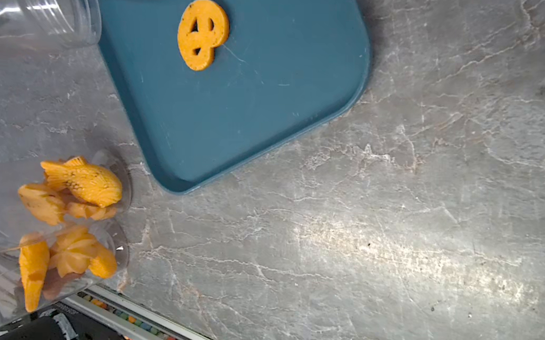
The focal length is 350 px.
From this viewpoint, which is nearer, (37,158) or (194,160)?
(194,160)

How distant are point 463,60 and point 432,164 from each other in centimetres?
5.7

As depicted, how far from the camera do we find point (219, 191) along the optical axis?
31.2 cm

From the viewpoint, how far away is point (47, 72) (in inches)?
16.79

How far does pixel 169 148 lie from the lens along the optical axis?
1.094ft

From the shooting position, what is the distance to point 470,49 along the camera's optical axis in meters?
0.179

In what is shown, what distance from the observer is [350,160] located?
0.765 feet

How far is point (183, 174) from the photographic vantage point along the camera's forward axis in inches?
12.96

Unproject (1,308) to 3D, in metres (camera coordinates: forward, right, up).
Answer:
(0.328, -0.208, -0.104)

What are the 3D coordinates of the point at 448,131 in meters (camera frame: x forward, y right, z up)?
(0.193, 0.104, 0.022)

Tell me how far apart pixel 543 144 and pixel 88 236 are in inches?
15.40

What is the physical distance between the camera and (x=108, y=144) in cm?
38.9

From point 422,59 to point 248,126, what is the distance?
13.4 centimetres

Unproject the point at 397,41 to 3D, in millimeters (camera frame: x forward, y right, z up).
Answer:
(203, 75, 71)

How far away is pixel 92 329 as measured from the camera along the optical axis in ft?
1.522

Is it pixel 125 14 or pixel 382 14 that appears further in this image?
pixel 125 14

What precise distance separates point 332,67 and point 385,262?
4.97 inches

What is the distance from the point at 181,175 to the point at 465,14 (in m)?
0.249

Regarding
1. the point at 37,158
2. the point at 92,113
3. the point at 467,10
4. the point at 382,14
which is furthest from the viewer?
the point at 37,158

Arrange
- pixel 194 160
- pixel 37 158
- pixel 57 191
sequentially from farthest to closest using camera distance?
1. pixel 37 158
2. pixel 57 191
3. pixel 194 160

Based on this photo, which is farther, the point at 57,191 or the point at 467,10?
the point at 57,191

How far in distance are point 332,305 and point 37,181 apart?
0.278 m

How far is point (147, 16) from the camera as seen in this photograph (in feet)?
1.050
